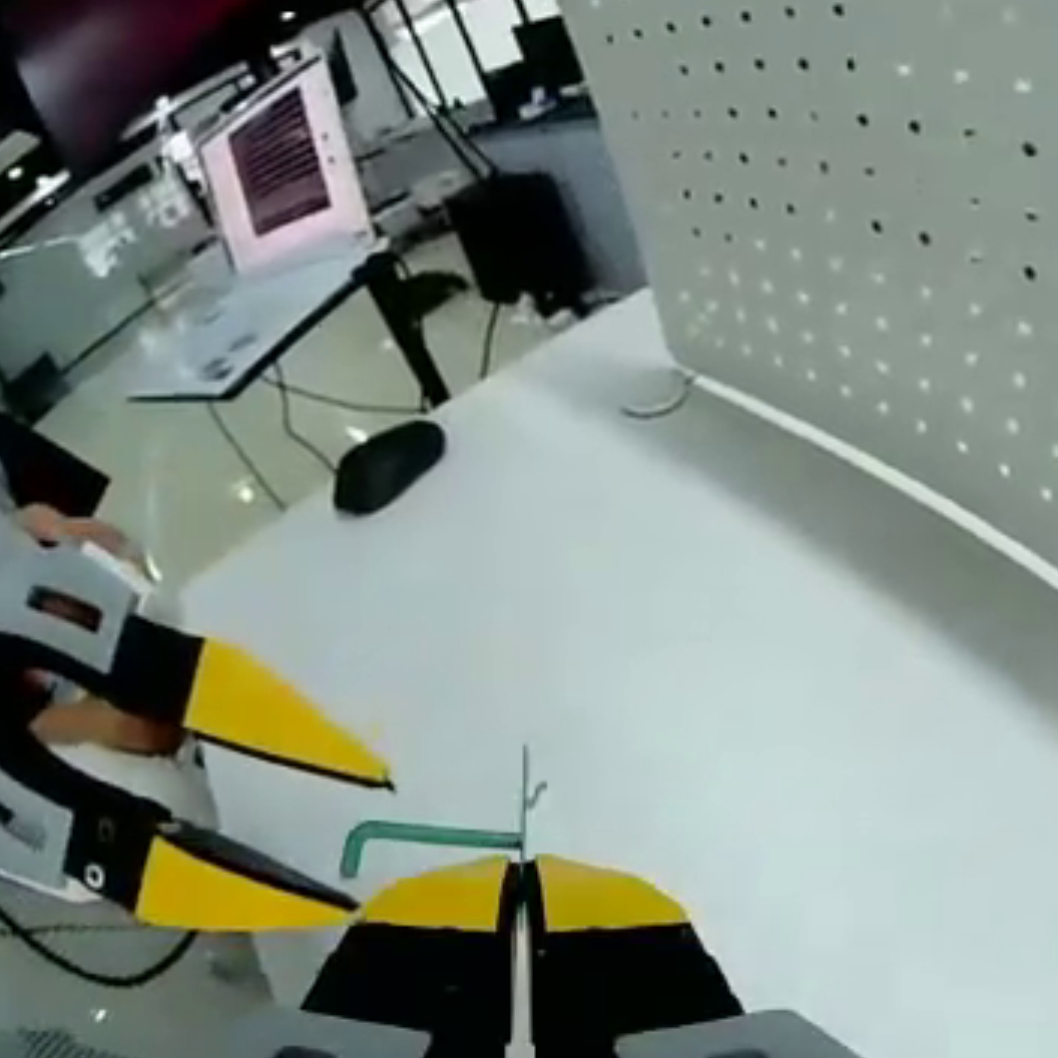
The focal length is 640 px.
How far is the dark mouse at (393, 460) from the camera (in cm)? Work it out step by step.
Actual size ≈ 9.8 cm
Opposite edges: (335, 499), (440, 429)
Size in the image = √((440 − 335)² + (499 − 429)²) = 126 px
Distance = focal length × actual size / size in the image = 640 × 9.8 / 126 = 49.8 cm
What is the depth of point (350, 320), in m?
3.35
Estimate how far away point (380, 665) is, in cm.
36.3
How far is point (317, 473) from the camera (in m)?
2.26
